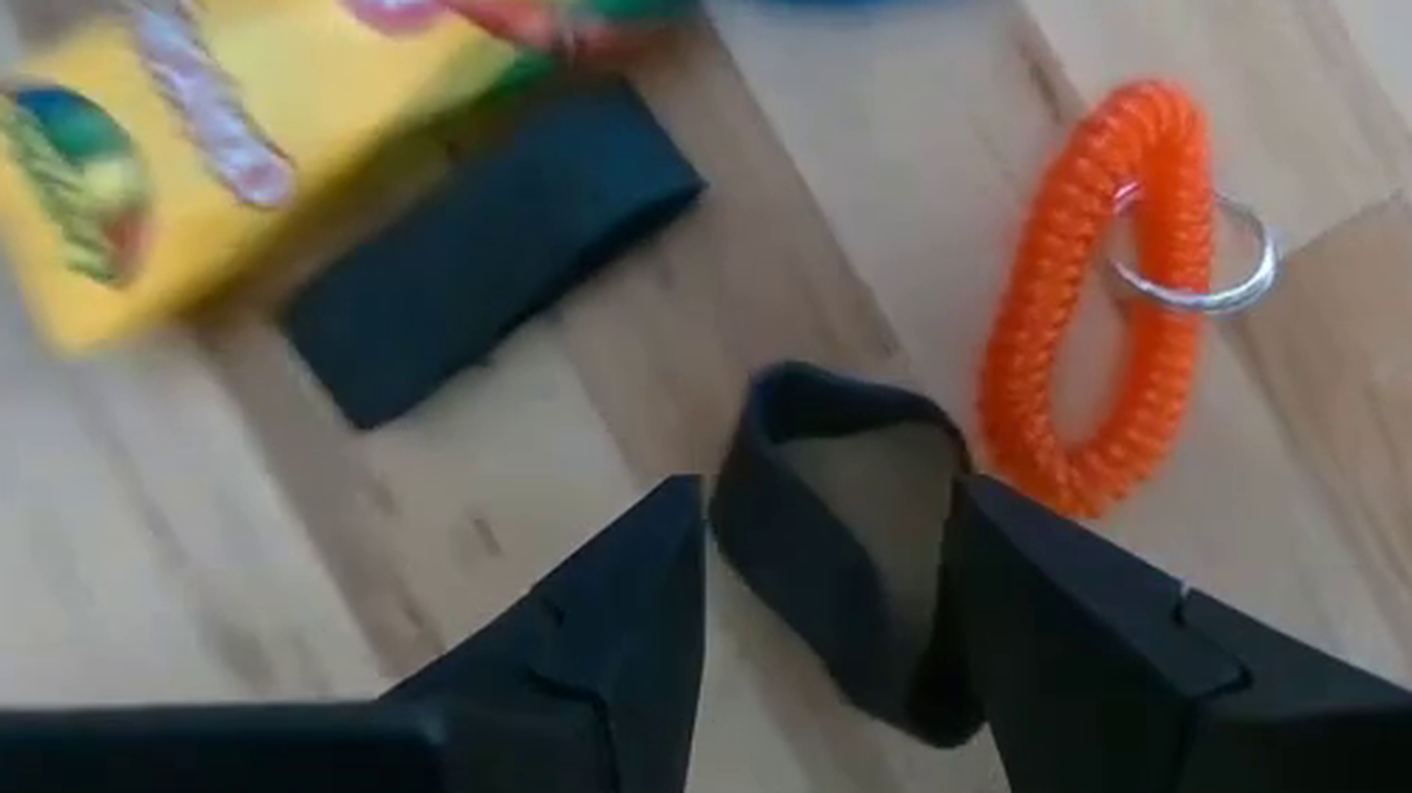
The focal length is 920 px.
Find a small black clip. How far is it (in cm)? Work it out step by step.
Position in the image: (845, 546)
Edges: (832, 374), (850, 704)
Span in pixels = √((850 - 832)² + (704 - 374)²) = 330 px
True span ≈ 4.7 cm
Depth = focal length × true span / span in pixels = 920 × 4.7 / 330 = 13.1 cm
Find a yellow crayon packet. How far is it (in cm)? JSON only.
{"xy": [289, 83], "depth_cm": 11.4}
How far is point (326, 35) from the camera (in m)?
0.12
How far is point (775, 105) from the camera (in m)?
0.14
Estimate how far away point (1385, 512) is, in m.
0.14
